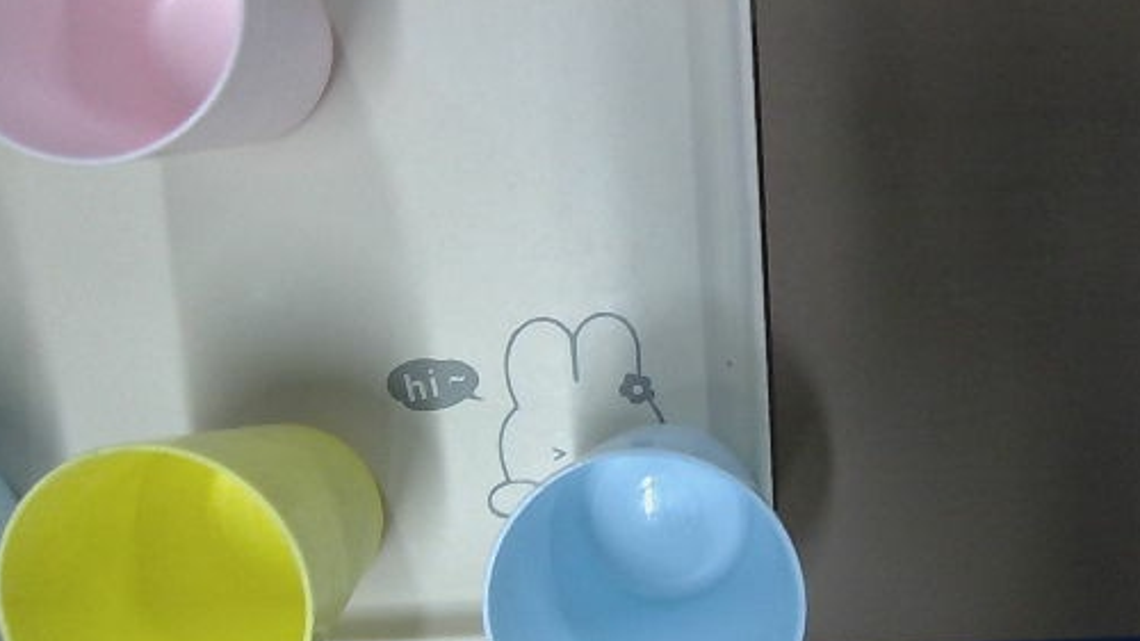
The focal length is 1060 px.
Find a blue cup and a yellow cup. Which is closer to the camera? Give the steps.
Blue cup: pixel (646, 603), depth ~ 32.9 cm
Yellow cup: pixel (160, 594), depth ~ 29.8 cm
Depths: 29.8 < 32.9
Answer: yellow cup
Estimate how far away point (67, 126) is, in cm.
25.7
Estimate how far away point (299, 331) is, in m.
0.327
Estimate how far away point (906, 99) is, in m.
0.317
